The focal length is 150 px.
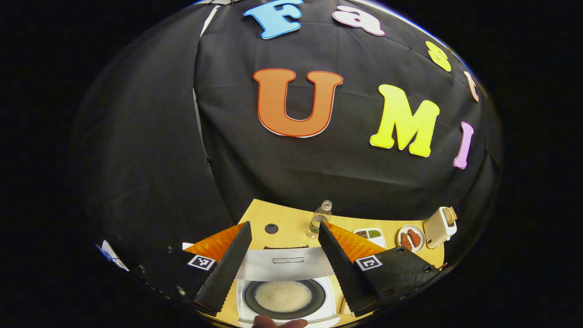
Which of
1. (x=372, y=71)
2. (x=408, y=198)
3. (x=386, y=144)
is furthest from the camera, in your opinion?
(x=408, y=198)

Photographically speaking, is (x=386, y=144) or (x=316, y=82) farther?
(x=386, y=144)

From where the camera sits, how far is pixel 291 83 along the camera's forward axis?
0.458 meters

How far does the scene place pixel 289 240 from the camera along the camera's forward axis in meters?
0.490

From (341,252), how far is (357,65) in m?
0.600

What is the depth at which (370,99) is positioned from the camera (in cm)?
43.6

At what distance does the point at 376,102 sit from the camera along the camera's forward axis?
17.14 inches

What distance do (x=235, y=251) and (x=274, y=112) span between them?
0.524m

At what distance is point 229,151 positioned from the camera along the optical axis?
0.628 m

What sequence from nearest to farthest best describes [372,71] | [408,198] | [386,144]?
[372,71] < [386,144] < [408,198]

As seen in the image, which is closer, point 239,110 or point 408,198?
point 239,110

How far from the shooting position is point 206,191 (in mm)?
629

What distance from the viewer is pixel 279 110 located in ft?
1.688

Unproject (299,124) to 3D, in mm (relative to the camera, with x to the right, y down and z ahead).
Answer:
(32, -167, 532)

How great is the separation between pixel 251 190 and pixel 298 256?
0.634 metres

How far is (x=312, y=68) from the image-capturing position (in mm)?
419

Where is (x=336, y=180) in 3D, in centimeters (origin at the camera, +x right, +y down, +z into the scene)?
(19.5, 8.2, 61.3)

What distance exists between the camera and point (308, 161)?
0.590m

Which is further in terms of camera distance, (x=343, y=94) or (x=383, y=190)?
(x=383, y=190)

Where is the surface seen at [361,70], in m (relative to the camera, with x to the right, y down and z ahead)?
(0.255, -0.388, 0.384)

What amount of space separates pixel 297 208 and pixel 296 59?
75.7 centimetres

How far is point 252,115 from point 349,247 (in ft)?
1.856

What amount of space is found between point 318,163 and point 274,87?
0.381 m
